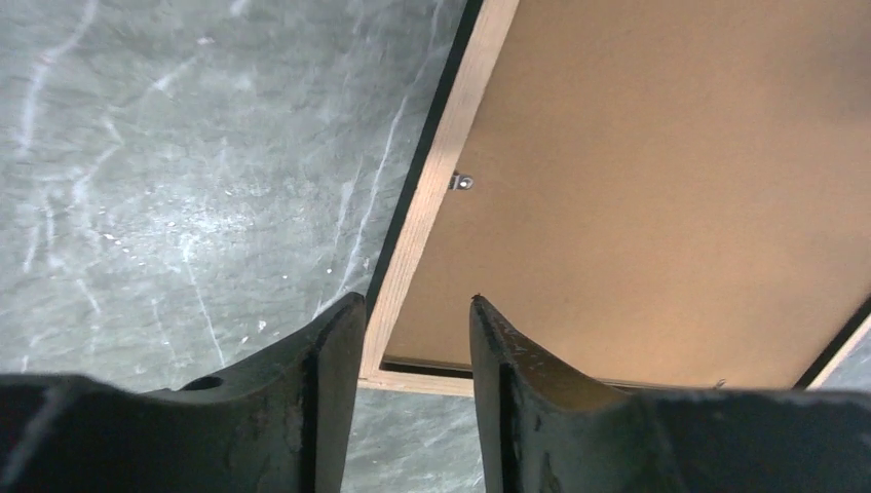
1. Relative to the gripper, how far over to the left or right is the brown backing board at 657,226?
151mm to the right.
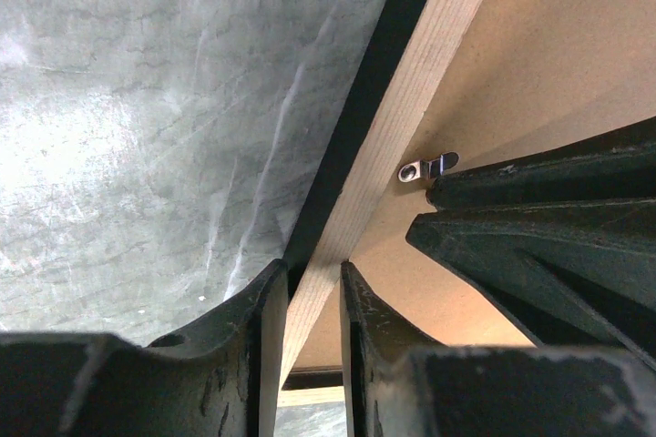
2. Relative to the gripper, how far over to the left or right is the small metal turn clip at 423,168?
39mm to the right.
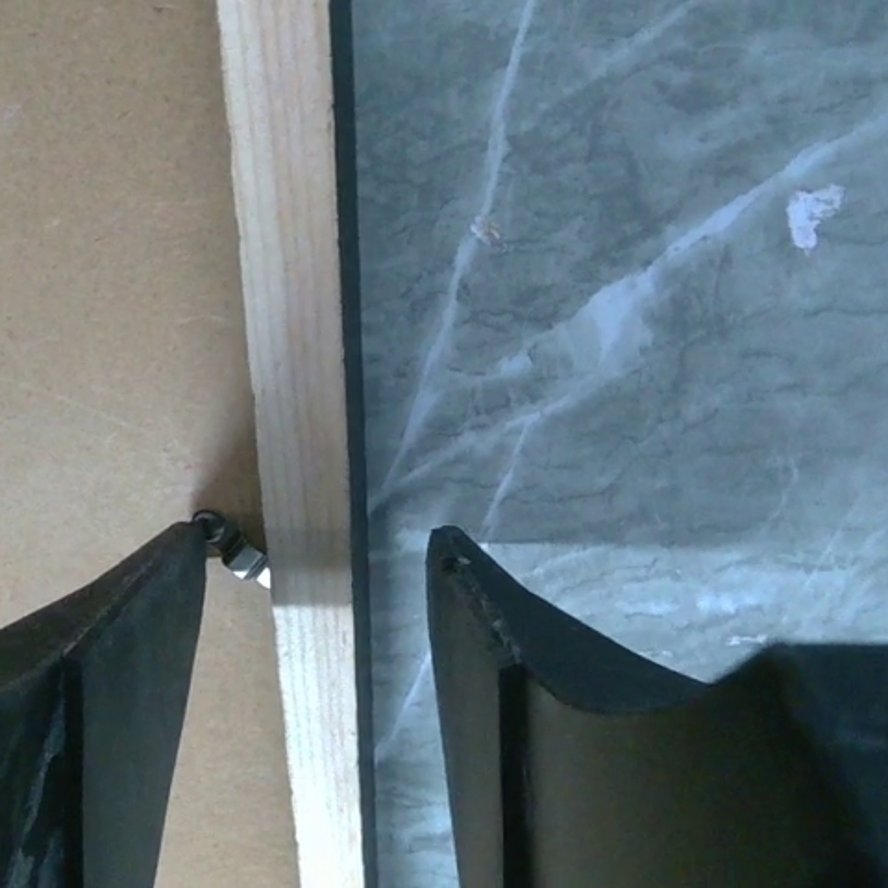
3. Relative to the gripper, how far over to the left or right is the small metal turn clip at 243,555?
15mm to the left.
